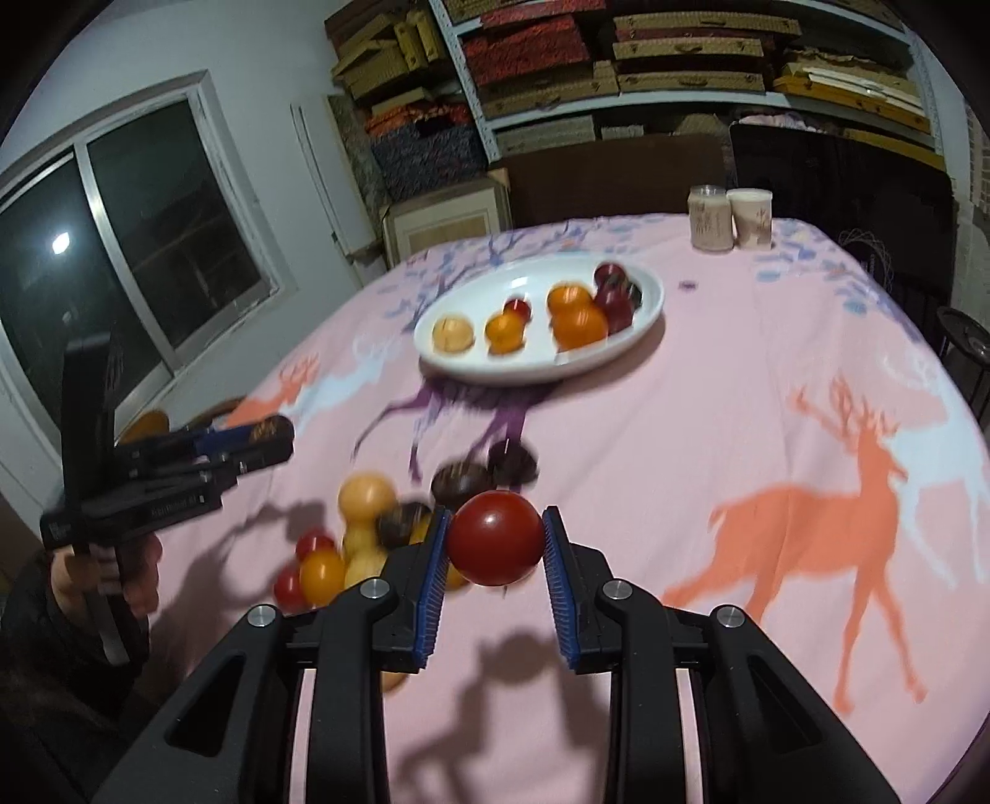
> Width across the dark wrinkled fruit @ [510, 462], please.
2.9 cm
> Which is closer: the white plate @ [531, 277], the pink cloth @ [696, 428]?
the pink cloth
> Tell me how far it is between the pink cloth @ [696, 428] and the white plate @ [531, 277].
30.8 cm
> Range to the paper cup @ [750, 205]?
37.0 cm
